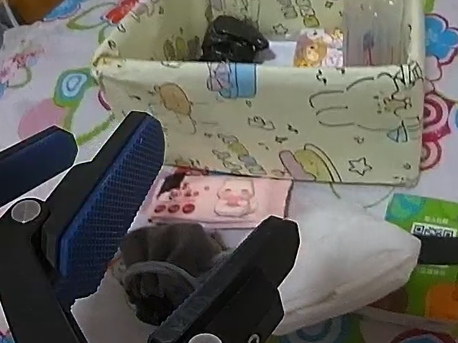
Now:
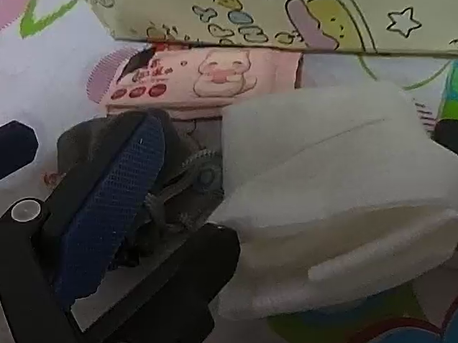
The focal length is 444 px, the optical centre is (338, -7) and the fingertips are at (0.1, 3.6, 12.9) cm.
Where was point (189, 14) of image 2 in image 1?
[209, 154]
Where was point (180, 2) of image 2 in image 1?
[203, 147]
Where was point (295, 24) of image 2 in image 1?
[285, 165]
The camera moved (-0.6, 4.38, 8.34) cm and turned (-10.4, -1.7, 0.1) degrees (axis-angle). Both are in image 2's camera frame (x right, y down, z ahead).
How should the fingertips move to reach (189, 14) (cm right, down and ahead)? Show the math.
In image 1: (209, 154)
Lens distortion: too large to triangulate
Depth ≈ 19.1 cm
Right of the camera ≈ -6.7 cm
Down from the camera ≈ 1.0 cm
Offset = (right, down, depth) − fingertips = (-6.7, 1.0, 19.1) − (0.1, 3.6, 12.9) = (-6.8, -2.6, 6.2) cm
Between the fingers? no
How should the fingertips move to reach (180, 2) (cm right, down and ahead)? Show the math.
In image 1: (203, 147)
Lens distortion: too large to triangulate
Depth ≈ 18.7 cm
Right of the camera ≈ -7.0 cm
Down from the camera ≈ 0.4 cm
Offset = (right, down, depth) − fingertips = (-7.0, 0.4, 18.7) − (0.1, 3.6, 12.9) = (-7.1, -3.2, 5.8) cm
Between the fingers? no
